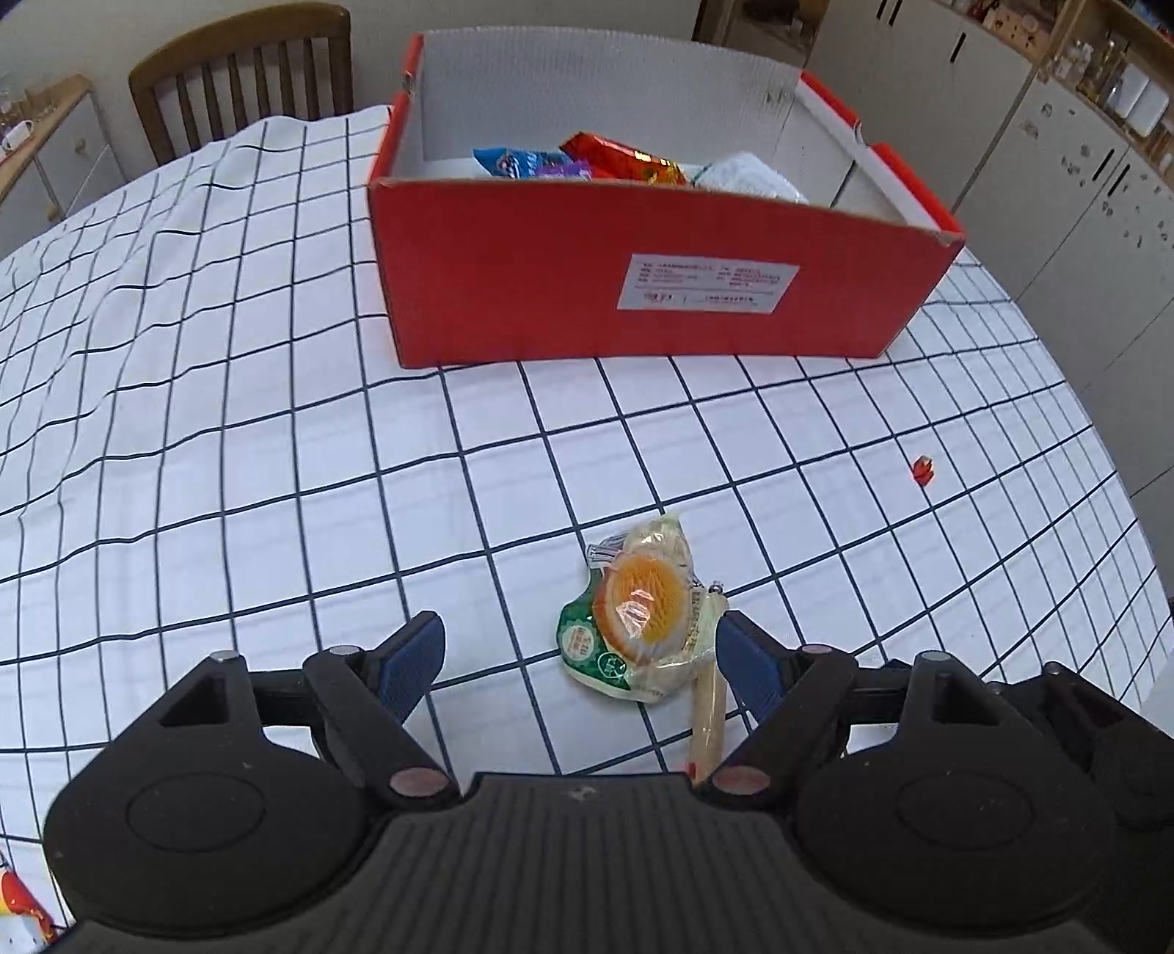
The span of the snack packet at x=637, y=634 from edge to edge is 55 mm.
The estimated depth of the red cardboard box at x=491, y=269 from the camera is 202 mm.
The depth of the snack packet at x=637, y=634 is 178 mm.
